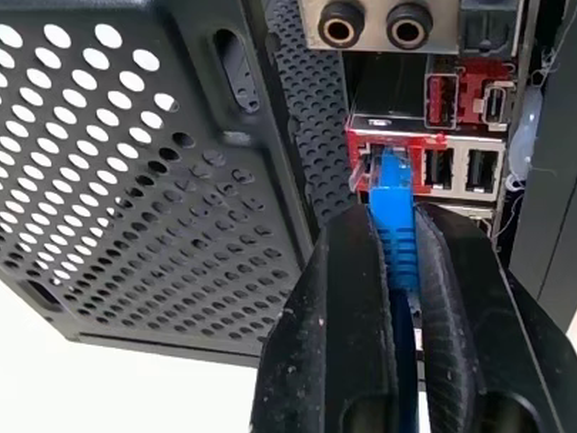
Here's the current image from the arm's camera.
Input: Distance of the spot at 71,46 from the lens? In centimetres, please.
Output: 11.3
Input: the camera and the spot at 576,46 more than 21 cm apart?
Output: Nope
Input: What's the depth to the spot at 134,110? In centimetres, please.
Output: 12.5
